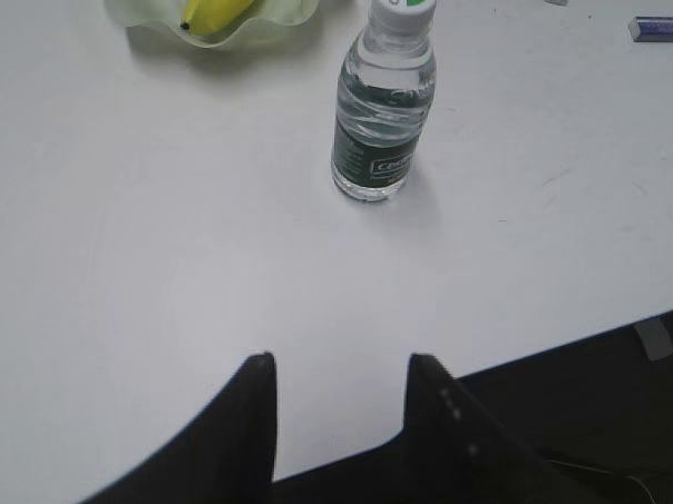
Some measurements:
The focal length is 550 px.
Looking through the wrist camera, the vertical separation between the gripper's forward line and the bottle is 0.04 meters up.
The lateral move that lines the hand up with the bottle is 0.03 meters to the right.
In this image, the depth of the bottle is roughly 0.31 meters.
